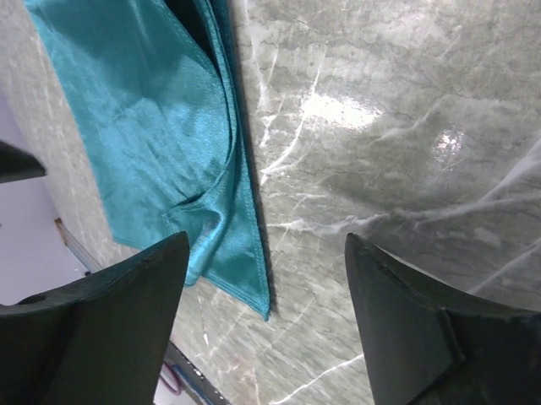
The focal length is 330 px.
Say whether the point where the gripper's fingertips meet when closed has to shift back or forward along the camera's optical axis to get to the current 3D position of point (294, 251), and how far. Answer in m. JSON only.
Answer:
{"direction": "forward", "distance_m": 0.047}

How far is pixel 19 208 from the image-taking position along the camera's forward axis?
2.182 feet

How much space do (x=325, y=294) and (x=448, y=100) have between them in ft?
0.414

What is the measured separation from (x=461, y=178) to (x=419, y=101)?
0.100 ft

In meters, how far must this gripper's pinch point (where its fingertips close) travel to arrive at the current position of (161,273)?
0.049

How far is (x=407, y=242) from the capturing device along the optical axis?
0.461 feet

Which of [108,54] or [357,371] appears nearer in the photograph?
[357,371]

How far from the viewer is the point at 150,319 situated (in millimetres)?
107

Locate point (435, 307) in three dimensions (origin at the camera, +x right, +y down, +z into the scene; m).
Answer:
(0.033, 0.022, 0.069)

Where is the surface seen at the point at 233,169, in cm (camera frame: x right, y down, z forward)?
(-2.5, -1.8, 19.0)

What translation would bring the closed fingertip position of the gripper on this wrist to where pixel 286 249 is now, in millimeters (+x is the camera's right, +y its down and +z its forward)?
(11, 11, 51)

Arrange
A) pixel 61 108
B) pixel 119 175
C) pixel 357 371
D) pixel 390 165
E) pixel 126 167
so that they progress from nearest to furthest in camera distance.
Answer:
pixel 390 165
pixel 357 371
pixel 126 167
pixel 119 175
pixel 61 108

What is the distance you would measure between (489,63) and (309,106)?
0.068 metres

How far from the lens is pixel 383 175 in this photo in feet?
0.441

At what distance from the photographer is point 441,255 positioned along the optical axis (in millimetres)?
132

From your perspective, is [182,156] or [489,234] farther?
[182,156]

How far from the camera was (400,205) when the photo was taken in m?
0.135

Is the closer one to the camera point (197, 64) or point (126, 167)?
point (197, 64)

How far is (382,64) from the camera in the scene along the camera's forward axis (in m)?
0.116

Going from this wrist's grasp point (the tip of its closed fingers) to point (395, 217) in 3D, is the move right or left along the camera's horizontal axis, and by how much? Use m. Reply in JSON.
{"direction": "right", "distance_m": 0.055}

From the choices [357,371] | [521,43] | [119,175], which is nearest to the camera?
[521,43]

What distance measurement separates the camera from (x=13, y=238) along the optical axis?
68.1 centimetres

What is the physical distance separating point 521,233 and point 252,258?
154 millimetres

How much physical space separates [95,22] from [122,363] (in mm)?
238

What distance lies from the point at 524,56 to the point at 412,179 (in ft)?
0.166

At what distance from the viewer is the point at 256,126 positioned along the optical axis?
172 millimetres

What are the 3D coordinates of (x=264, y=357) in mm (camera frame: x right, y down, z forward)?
(-11, 138, 291)
